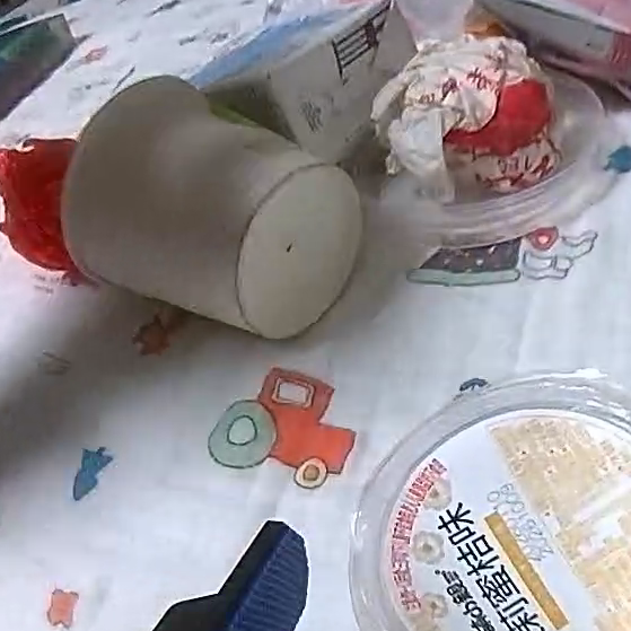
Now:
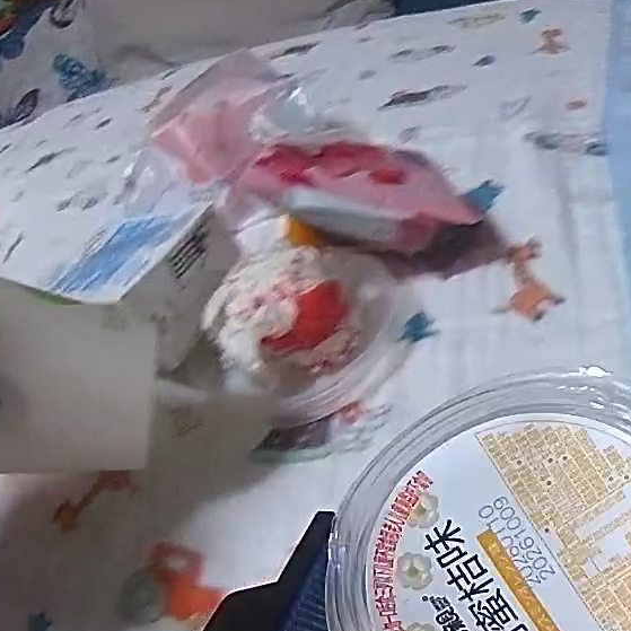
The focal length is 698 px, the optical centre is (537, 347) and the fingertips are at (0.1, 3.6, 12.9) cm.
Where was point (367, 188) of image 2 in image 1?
out of view
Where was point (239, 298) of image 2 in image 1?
[424, 83]
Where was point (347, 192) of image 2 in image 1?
out of view
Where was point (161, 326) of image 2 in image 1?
[313, 120]
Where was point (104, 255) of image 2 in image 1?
[247, 49]
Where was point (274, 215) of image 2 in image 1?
[467, 13]
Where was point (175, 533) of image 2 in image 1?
[298, 359]
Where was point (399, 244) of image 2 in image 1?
[607, 67]
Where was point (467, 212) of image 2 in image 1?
out of view
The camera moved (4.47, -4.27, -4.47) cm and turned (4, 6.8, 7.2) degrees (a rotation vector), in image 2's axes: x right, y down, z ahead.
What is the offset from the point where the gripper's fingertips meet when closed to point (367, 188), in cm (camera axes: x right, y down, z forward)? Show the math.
Same point in image 1: out of view, so can't triangulate
Depth by eye ≈ 27.4 cm
Right of the camera ≈ -6.9 cm
Down from the camera ≈ -6.5 cm
Offset = (right, down, depth) - fingertips = (-6.9, -6.5, 27.4) - (0.1, 3.6, 12.9) = (-7.0, -10.1, 14.5) cm
Between the fingers? no
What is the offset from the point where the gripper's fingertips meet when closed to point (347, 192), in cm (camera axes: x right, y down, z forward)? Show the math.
Same point in image 1: out of view, so can't triangulate
Depth by eye ≈ 26.9 cm
Right of the camera ≈ -7.7 cm
Down from the camera ≈ -6.2 cm
Offset = (right, down, depth) - fingertips = (-7.7, -6.2, 26.9) - (0.1, 3.6, 12.9) = (-7.8, -9.8, 14.0) cm
Between the fingers? no
